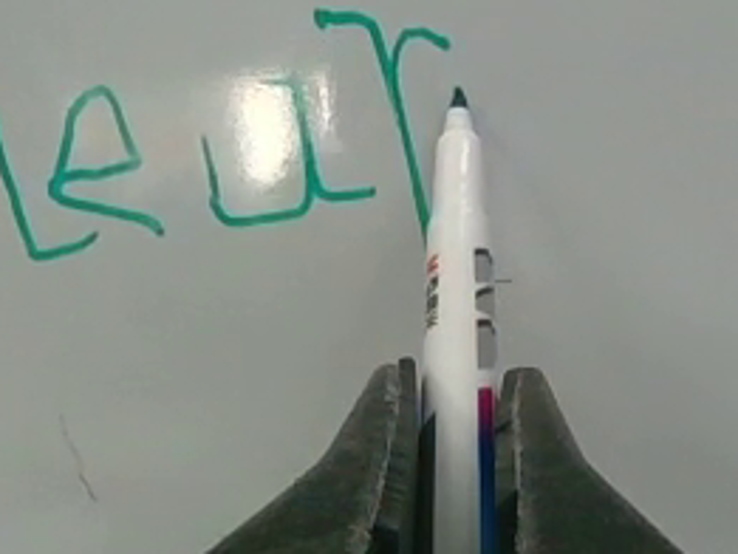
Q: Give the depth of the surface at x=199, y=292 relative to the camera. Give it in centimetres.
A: 21.6 cm.
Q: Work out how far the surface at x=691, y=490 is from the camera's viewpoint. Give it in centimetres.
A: 22.7 cm.
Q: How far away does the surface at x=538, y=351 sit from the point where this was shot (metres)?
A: 0.216 m.
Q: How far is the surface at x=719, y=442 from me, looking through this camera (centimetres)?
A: 22.1 cm.
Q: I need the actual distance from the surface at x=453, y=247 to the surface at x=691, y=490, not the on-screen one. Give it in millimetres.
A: 99 mm.
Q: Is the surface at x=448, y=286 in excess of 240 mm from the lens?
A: Nope.
